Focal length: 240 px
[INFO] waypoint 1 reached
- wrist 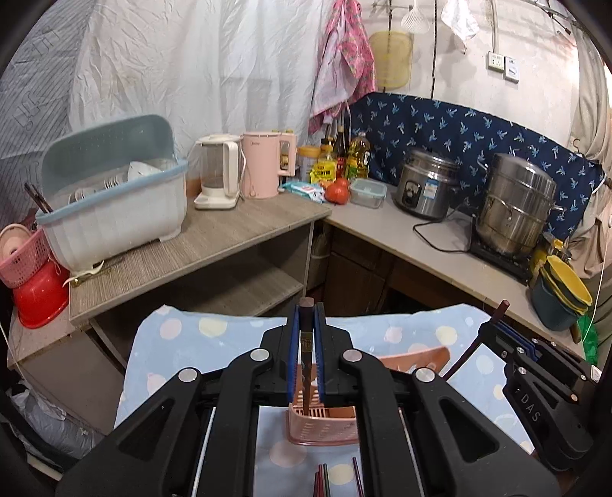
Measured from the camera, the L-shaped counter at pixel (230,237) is 57.2 centimetres away.
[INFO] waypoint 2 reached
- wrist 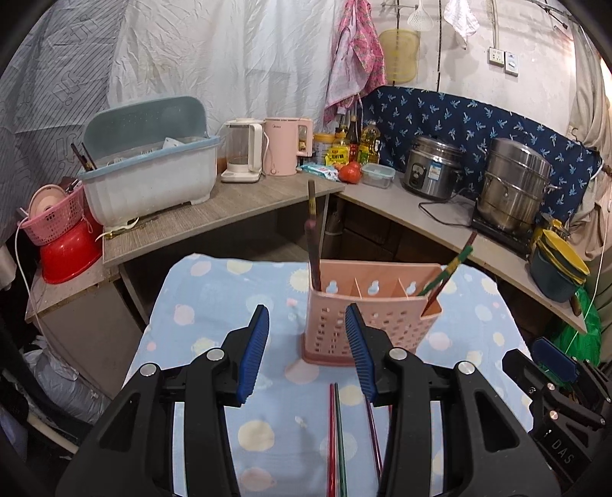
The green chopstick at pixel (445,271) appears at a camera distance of 22.6 centimetres.
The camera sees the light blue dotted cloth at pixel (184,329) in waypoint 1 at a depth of 35.9 centimetres.
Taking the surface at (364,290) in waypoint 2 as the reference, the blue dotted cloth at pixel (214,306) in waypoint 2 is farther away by 7.2 centimetres.
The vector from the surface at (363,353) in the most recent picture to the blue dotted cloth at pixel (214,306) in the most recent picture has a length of 35.5 centimetres.
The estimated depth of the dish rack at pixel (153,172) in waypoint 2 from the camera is 45.9 centimetres.
